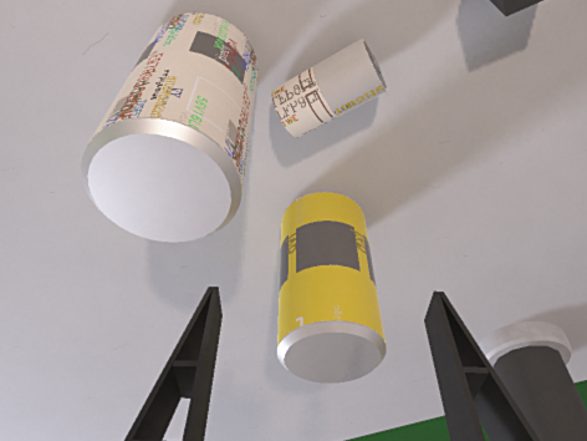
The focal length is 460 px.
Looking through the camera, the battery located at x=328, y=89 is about 25 centimeters away.
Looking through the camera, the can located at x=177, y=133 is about 17 centimeters away.
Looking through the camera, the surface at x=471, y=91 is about 29 centimeters away.
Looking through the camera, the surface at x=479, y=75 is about 28 centimeters away.
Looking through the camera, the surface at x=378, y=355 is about 27 centimeters away.
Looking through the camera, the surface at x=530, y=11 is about 25 centimeters away.
